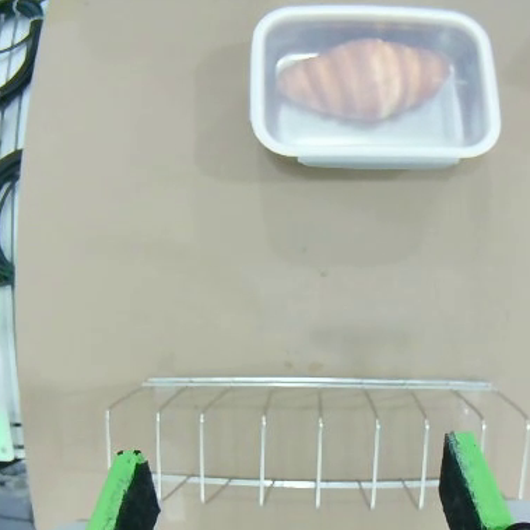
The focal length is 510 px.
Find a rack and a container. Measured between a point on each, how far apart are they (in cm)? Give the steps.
Rack: pixel (267, 434), depth ≈ 43.2 cm
Container: pixel (438, 119), depth ≈ 42.4 cm
Offset in the image plane ≈ 32.1 cm
Depth offset = 43.2 − 42.4 = 0.8 cm
Distance = √(offset in the image plane² + depth offset²) = √(32.1² + 0.8²) = 32.1 cm
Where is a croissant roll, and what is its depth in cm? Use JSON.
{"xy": [362, 80], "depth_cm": 36.7}
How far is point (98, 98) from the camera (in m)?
0.443
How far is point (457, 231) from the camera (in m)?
0.425
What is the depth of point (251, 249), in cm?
43.0
